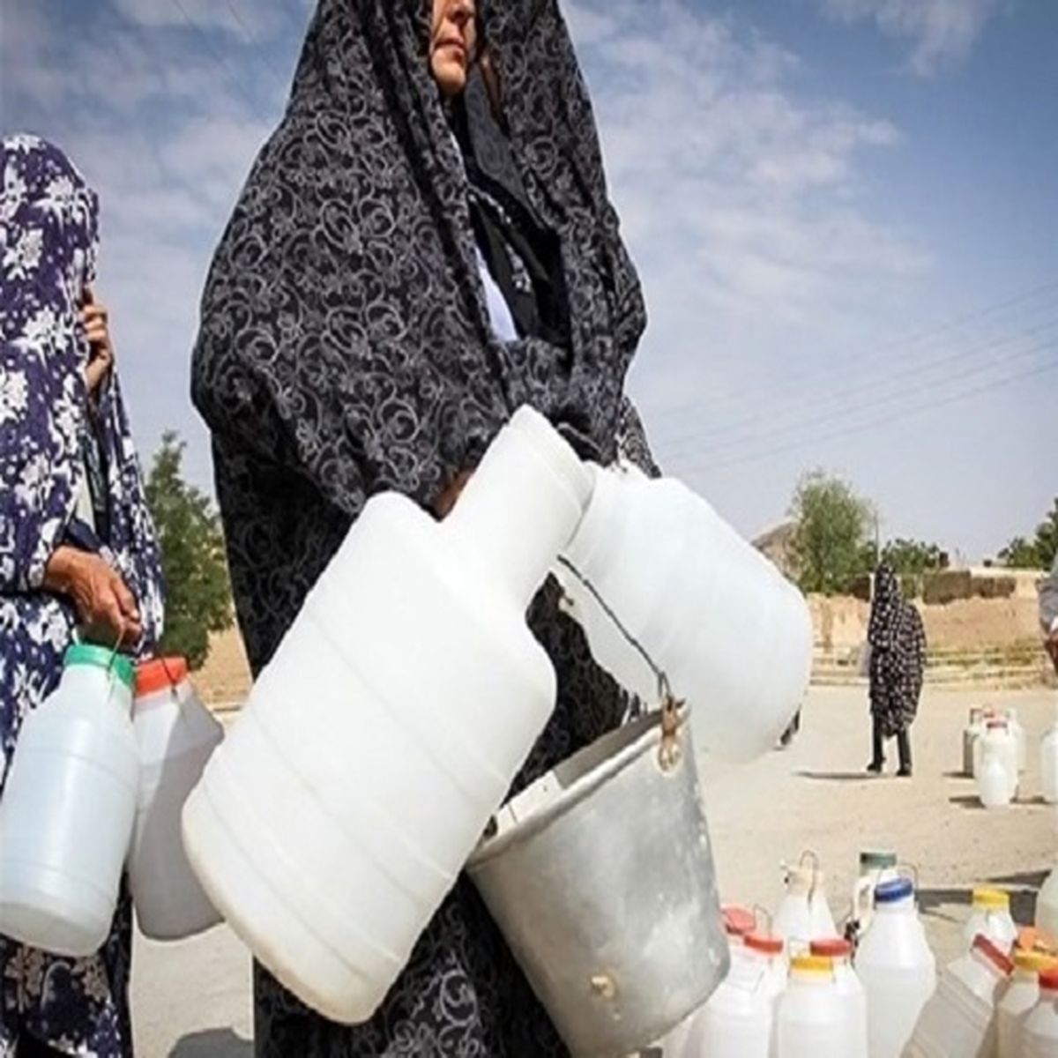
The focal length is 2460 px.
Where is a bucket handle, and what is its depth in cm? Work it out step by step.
Location: (662, 679)
Endpoints: (561, 555), (679, 760)
Size in the image = sqrt((679 - 561)^2 + (760 - 555)^2) = 237 px
Physical size: about 20.6 cm
Distance from the camera = focal length * physical size / size in the image = 2460 * 20.6 / 237 = 213.8 cm
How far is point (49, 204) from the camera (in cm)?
282.3
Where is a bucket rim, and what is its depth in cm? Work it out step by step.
Location: (583, 784)
Endpoints: (466, 860), (687, 710)
Size in the image = sqrt((687 - 466)^2 + (860 - 710)^2) = 267 px
Physical size: about 22.6 cm
Distance from the camera = focal length * physical size / size in the image = 2460 * 22.6 / 267 = 208.2 cm
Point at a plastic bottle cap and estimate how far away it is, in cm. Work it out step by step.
Location: (100, 661)
Endpoints: (67, 650), (134, 673)
Size in the image = sqrt((134 - 67)^2 + (673 - 650)^2) = 71 px
Physical size: about 7.5 cm
Distance from the camera = focal length * physical size / size in the image = 2460 * 7.5 / 71 = 259.9 cm
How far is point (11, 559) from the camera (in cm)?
267.7
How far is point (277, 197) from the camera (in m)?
2.282
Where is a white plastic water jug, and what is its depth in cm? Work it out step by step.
Location: (387, 726)
Endpoints: (269, 967), (540, 417)
Size in the image = sqrt((540 - 269)^2 + (967 - 417)^2) = 613 px
Physical size: about 50.1 cm
Distance from the camera = focal length * physical size / size in the image = 2460 * 50.1 / 613 = 201.1 cm
